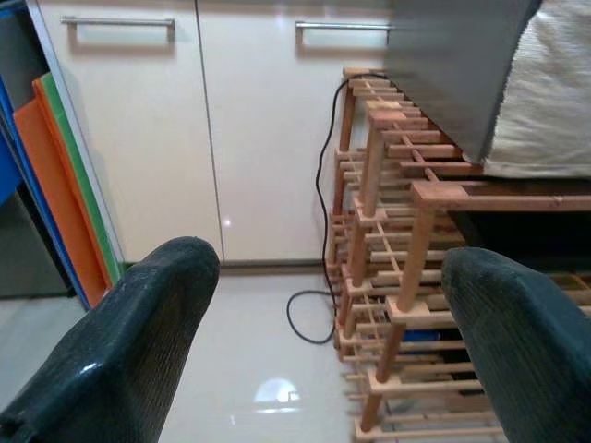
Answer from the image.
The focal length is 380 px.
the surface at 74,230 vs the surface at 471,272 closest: The surface at 471,272
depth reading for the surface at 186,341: 0.084m
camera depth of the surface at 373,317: 0.722m
